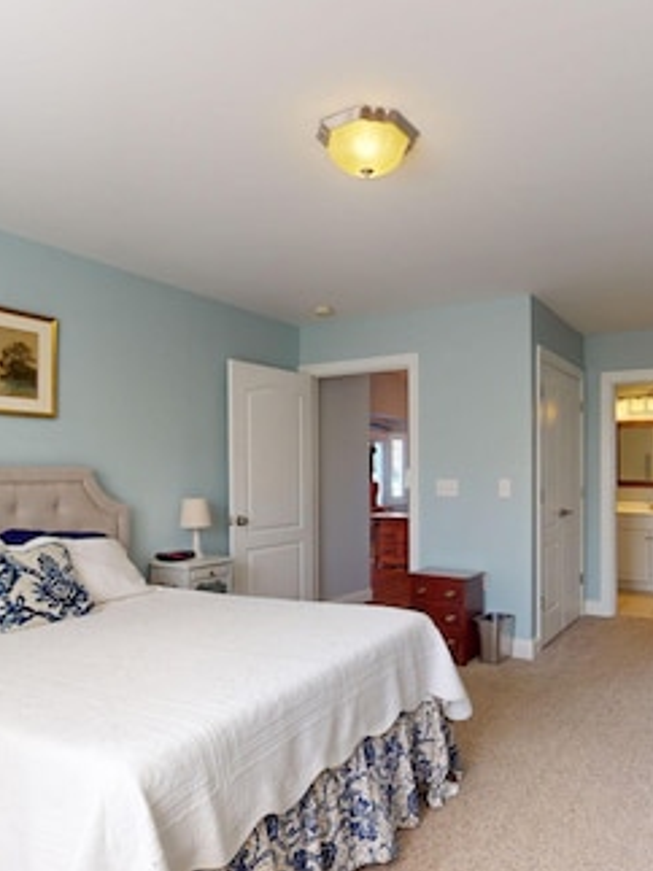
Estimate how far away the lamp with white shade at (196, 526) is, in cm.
391.8
